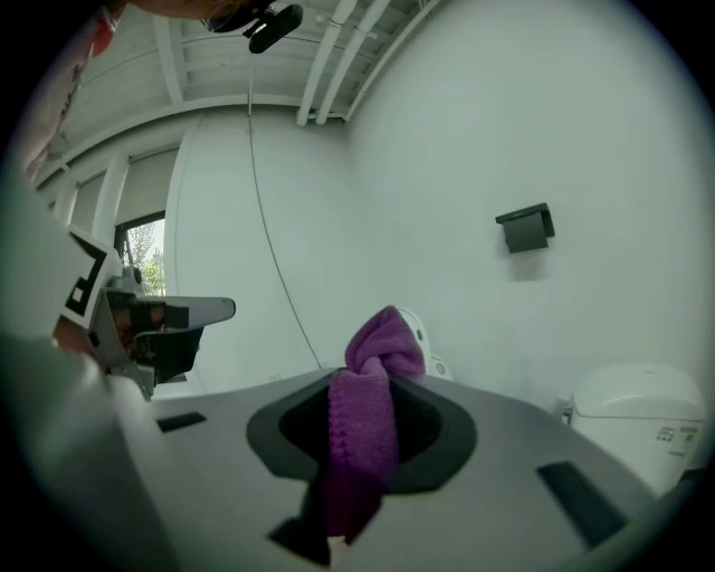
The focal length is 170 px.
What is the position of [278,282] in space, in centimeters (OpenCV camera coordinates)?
(-57.0, -0.2, 107.3)

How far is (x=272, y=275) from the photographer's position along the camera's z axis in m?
1.056

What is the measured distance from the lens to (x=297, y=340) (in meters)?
1.094

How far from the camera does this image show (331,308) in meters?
1.222

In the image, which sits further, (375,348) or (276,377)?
(276,377)

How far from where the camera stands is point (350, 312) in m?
1.286

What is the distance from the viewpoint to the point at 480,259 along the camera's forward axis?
0.639 metres

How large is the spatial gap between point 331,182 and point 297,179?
0.284 metres

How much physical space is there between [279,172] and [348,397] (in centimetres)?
154.1

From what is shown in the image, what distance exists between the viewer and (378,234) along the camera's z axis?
125.2cm

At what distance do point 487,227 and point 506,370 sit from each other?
2.067 feet

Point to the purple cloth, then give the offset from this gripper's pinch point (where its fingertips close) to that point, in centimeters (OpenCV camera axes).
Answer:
(363,430), offset (0.7, 1.6, -4.3)

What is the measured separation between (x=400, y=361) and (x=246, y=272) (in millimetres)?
1188

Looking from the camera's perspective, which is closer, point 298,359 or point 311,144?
point 298,359

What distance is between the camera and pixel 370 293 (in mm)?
1377

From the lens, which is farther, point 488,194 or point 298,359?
point 298,359

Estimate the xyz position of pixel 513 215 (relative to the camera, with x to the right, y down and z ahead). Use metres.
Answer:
(0.488, -0.219, 0.419)

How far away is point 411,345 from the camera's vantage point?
4.27 inches
